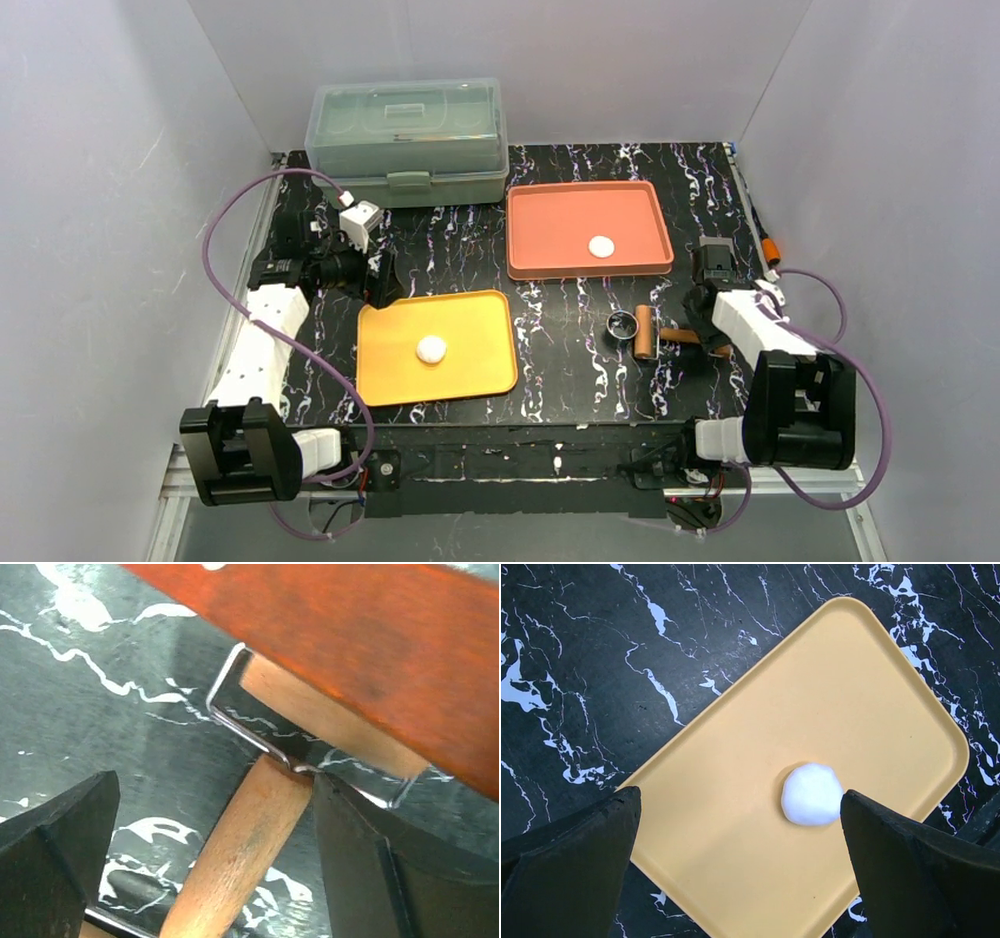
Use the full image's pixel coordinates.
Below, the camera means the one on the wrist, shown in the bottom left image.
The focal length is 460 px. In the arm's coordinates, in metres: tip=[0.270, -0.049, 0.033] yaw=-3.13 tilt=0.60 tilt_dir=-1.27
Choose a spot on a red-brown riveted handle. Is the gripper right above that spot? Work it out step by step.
Red-brown riveted handle: pixel (423, 639)
Spot straight below the gripper: (225, 758)
Error right in the picture ~ 0.046 m
Error up in the picture ~ 0.054 m
Picture right, in the arm's axes = (cos(yaw), sin(yaw)) = (cos(-3.13), sin(-3.13)) = (-1.000, -0.012)
Picture up, in the arm's axes = (-sin(yaw), cos(yaw)) = (0.012, -1.000)
Move = error right * picture right + error up * picture up = 0.046 * (-1.000, -0.012) + 0.054 * (0.012, -1.000) = (-0.045, -0.055) m
Target = tip + move = (0.270, -0.049) + (-0.045, -0.055) = (0.225, -0.104) m
Distance to move = sqrt((-0.045)**2 + (-0.055)**2) = 0.071 m
Lined up (within 0.02 m)? 0.071 >= 0.02, so no
